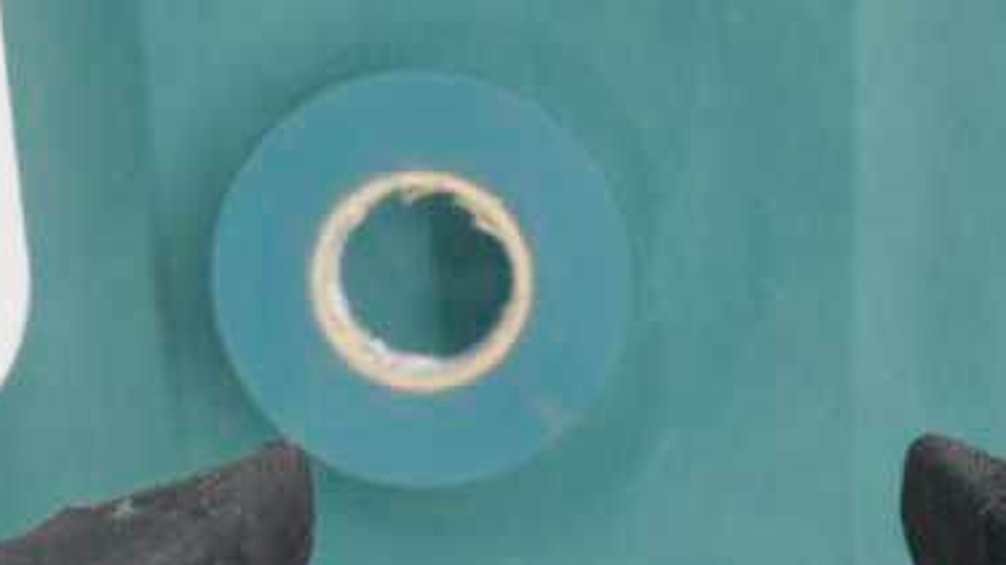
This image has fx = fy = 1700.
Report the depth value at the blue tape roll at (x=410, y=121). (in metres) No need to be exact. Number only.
0.29
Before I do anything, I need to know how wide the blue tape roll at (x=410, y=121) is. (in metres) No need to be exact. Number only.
0.07
